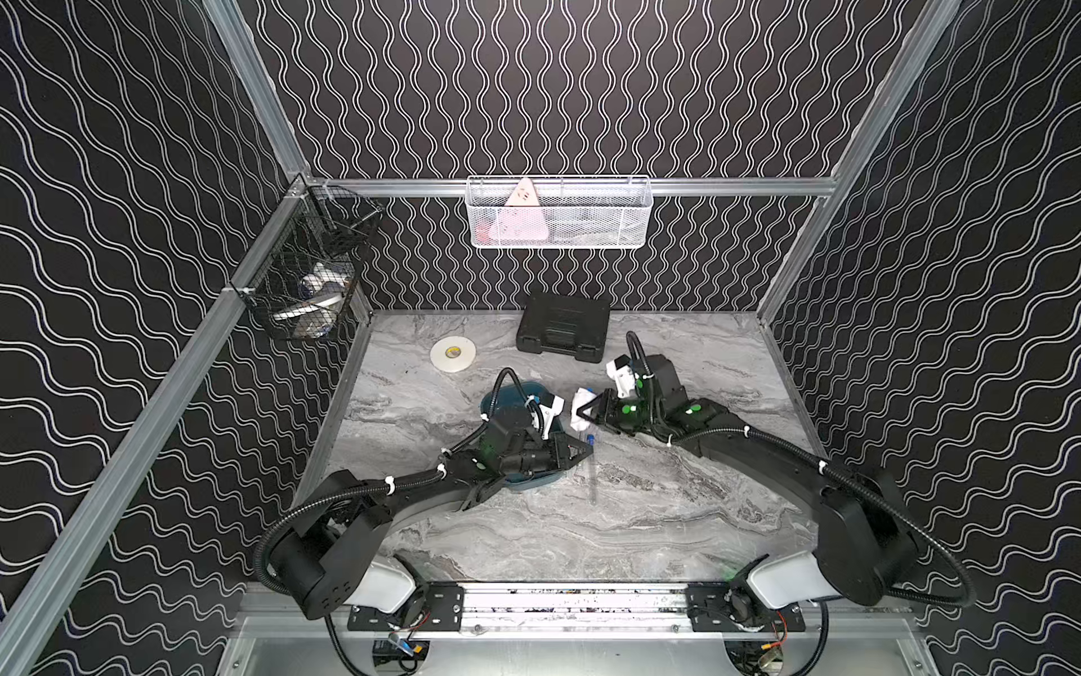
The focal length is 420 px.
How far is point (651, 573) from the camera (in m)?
0.80
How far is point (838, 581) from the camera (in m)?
0.47
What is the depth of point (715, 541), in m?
0.84
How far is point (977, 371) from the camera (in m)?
0.64
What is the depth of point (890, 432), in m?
0.81
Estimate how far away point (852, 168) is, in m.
0.90
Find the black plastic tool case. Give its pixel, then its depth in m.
(577, 327), 1.131 m
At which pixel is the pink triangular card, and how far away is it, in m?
(522, 218), 0.880 m
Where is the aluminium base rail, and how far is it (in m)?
(639, 602), 0.772 m
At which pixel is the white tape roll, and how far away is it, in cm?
(452, 354), 113.6 cm
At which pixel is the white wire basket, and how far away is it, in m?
(507, 212), 0.913 m
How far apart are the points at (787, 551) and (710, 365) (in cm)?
46.7
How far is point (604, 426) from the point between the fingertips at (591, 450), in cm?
8.5
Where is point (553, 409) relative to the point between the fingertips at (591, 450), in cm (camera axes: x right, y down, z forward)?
-7.3, -8.1, -2.4
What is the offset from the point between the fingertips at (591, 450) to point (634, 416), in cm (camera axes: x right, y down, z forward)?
6.4, -7.6, -8.2
